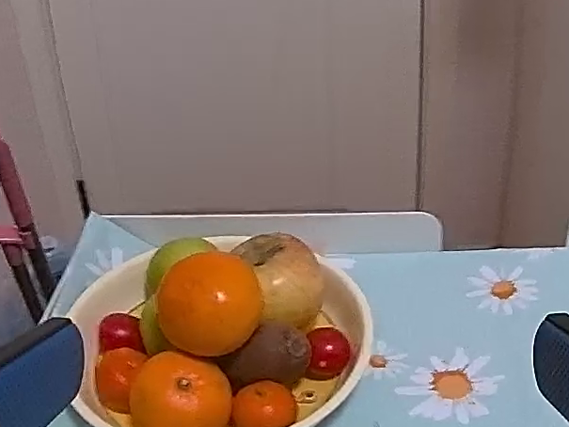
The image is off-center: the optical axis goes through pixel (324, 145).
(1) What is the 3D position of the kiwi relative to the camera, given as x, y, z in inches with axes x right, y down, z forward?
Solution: (-0.7, 4.3, 15.3)
